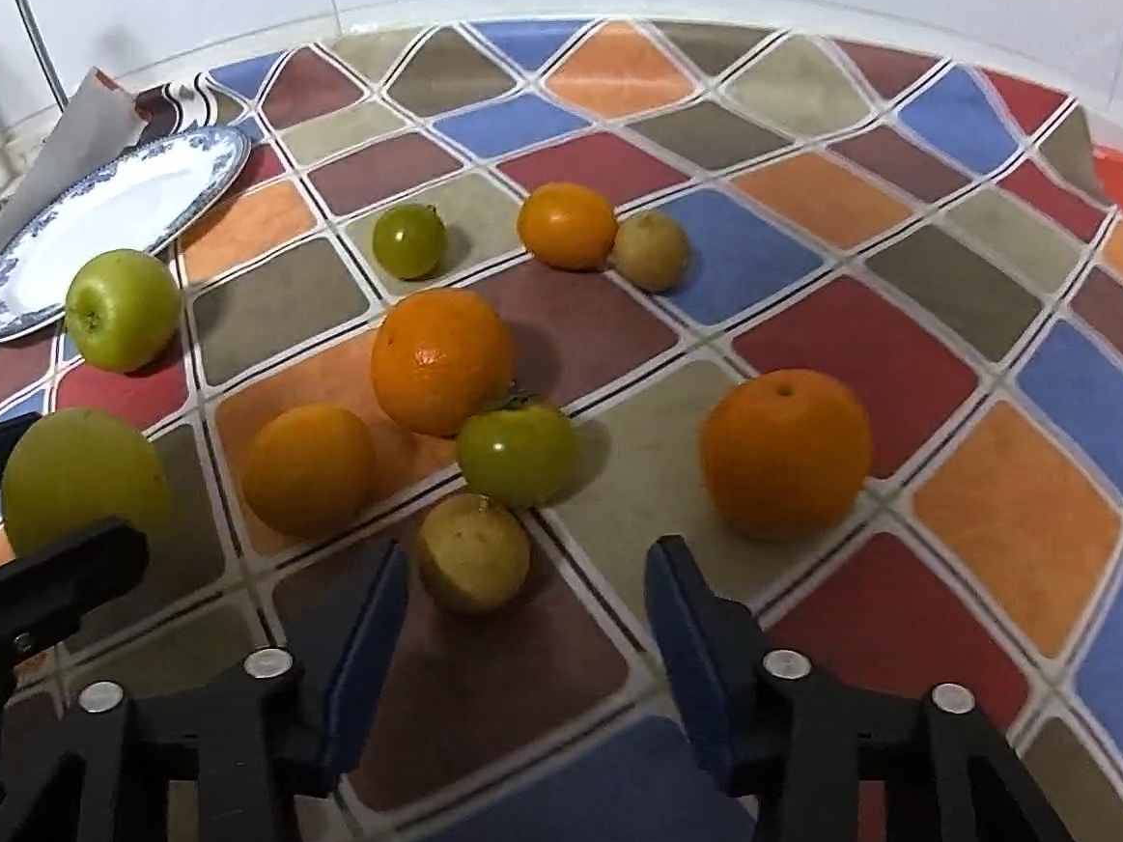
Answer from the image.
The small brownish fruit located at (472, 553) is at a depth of 5 inches.
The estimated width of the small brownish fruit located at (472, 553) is 1 inch.
